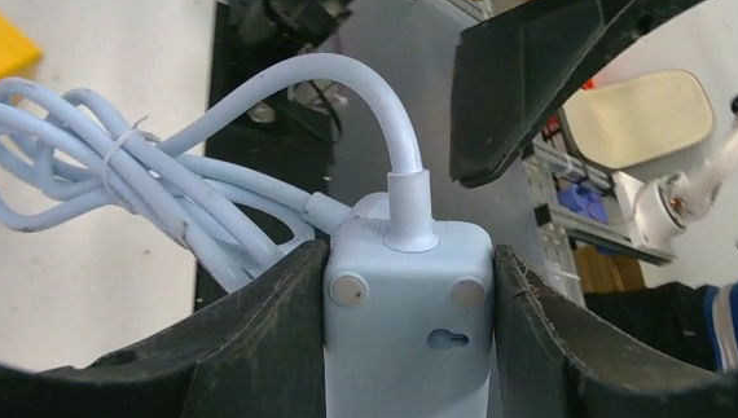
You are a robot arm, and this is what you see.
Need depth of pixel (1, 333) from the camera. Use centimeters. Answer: It's about 36.4 centimeters away.
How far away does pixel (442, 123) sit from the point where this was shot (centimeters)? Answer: Maybe 76.6 centimeters.
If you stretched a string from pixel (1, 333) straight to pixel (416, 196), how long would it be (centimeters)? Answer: Looks like 33.6 centimeters.
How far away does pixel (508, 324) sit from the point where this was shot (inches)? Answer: The depth is 4.0 inches.
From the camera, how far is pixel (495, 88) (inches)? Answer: 7.0 inches or so.
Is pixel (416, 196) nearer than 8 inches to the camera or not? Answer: Yes.
